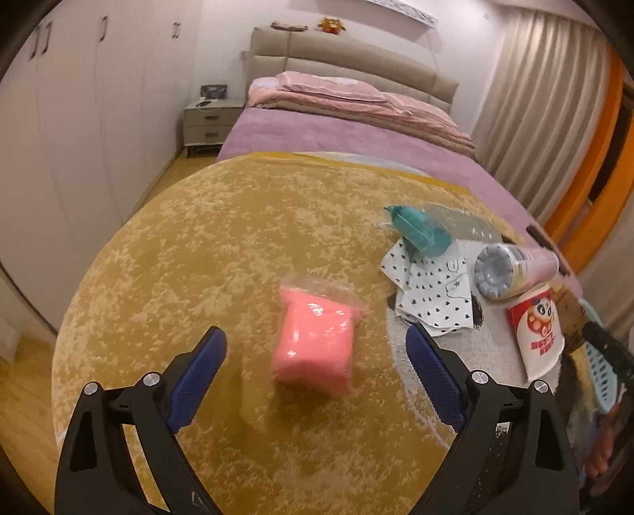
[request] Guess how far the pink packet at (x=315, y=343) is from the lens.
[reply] approximately 4.6 in
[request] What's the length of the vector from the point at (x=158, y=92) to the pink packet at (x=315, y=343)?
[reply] approximately 69.2 in
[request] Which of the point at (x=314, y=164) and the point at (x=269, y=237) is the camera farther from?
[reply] the point at (x=314, y=164)
